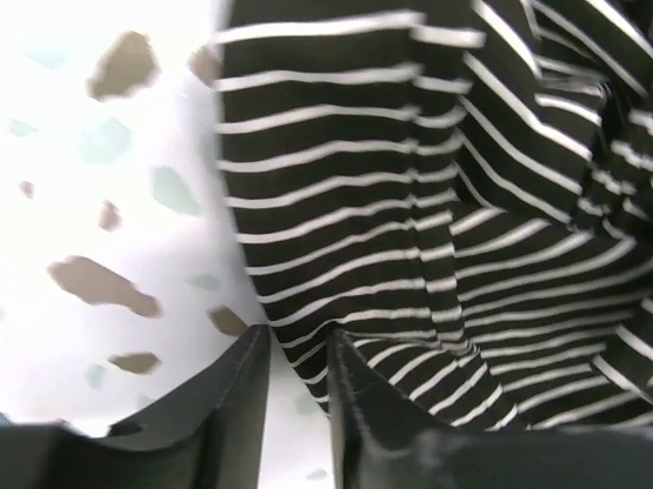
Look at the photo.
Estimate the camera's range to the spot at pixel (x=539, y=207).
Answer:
~5 in
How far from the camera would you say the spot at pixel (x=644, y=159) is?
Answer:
~5 in
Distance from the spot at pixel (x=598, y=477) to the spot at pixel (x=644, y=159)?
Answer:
~5 in
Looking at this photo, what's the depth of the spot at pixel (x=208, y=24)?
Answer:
~5 in
